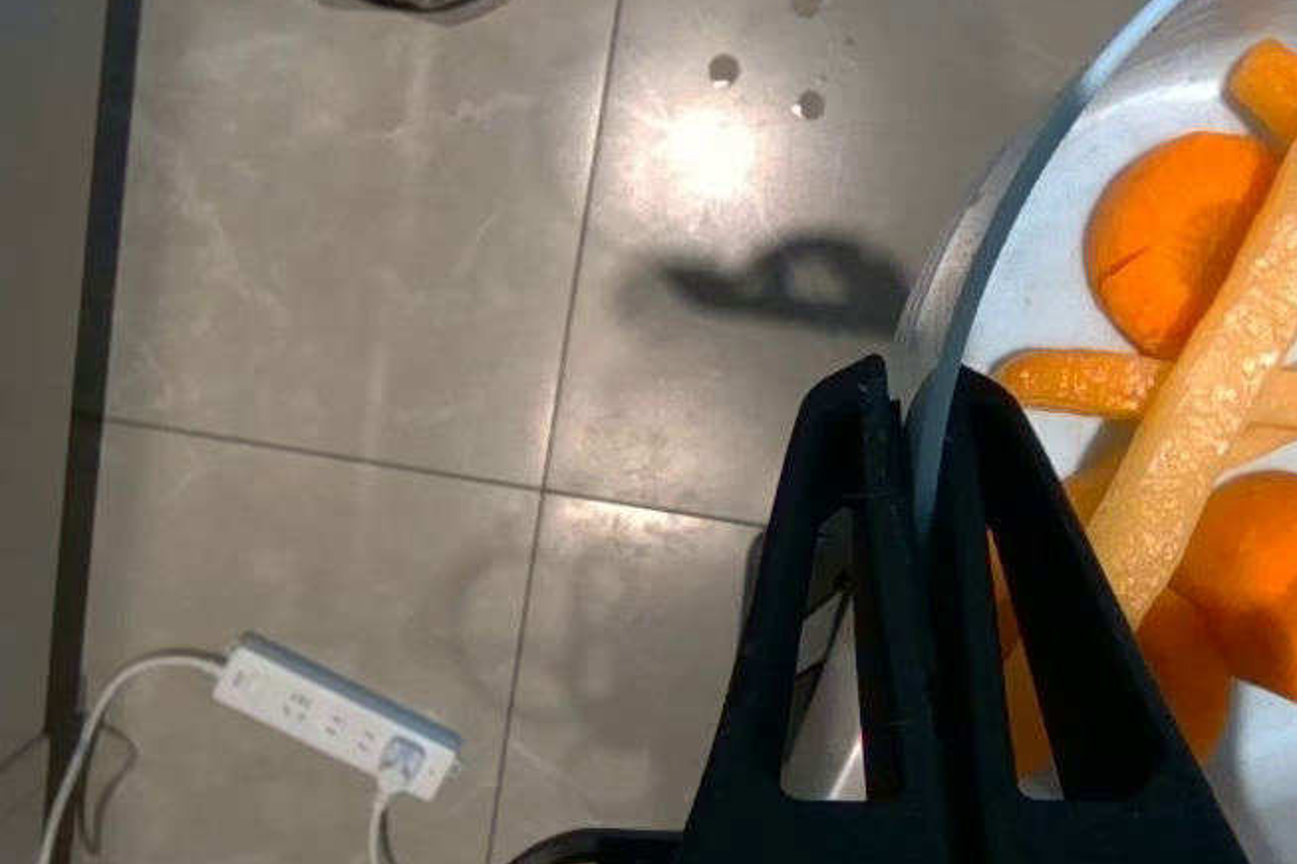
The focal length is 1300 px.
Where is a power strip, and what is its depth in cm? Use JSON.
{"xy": [279, 688], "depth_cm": 109.5}
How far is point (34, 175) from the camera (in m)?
0.861
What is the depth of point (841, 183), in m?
1.075
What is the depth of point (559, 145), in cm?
105.2
